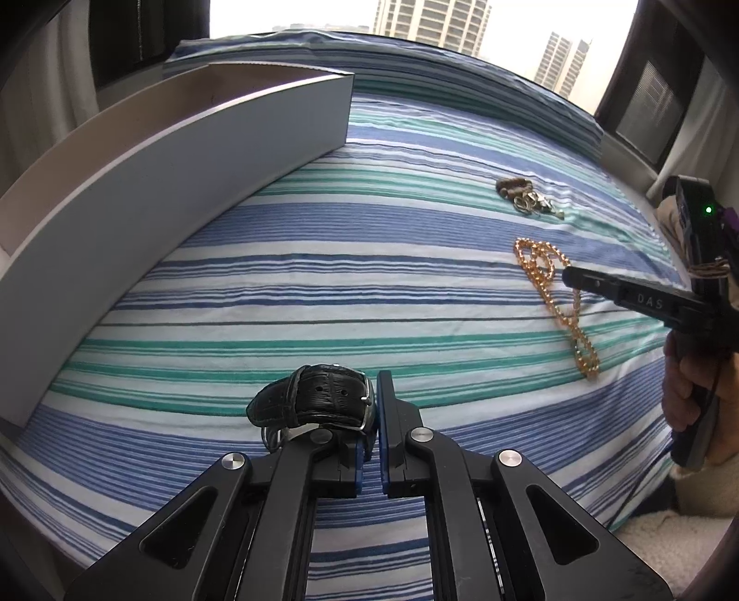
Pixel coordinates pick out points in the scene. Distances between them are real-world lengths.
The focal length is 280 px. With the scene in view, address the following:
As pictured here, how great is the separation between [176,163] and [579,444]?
366 millimetres

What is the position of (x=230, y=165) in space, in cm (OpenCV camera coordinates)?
(-11.5, -11.8, 19.9)

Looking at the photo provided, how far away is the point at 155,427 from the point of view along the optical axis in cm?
12.6

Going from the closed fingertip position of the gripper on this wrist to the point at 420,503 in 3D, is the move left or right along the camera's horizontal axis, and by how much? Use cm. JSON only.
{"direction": "right", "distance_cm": 3.0}

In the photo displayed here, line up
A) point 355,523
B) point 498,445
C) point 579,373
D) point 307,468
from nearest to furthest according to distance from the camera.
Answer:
point 307,468 → point 355,523 → point 498,445 → point 579,373

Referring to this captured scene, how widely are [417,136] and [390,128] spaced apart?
0.141 feet

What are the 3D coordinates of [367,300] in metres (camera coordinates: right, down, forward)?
(0.000, -0.004, 0.199)

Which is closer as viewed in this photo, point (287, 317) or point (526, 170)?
point (287, 317)

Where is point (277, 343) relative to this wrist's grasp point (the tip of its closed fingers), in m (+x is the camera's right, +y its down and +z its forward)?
(-0.056, -0.011, 0.041)

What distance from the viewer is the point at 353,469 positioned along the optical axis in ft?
0.230

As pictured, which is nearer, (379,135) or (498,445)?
(498,445)

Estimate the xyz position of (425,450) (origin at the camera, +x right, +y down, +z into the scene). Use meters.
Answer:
(0.016, 0.041, 0.072)

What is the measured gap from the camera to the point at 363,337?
18.3 cm

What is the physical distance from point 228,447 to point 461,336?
167mm

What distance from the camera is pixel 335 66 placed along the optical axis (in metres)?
0.428

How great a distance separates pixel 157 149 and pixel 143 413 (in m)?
0.172

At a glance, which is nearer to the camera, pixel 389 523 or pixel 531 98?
pixel 389 523

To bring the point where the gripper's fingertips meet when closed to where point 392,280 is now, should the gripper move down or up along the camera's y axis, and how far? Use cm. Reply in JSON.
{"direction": "up", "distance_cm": 5.3}

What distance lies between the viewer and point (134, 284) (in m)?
0.173

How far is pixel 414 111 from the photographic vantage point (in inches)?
17.21

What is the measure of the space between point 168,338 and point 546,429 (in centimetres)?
27.1

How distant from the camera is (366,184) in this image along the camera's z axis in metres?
0.274

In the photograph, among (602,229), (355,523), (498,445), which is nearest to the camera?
(355,523)

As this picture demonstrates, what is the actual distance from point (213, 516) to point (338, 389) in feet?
0.179

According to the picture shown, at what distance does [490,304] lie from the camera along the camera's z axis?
0.699ft

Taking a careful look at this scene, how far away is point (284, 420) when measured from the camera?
0.082m

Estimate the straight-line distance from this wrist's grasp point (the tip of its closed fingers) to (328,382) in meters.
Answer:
0.045
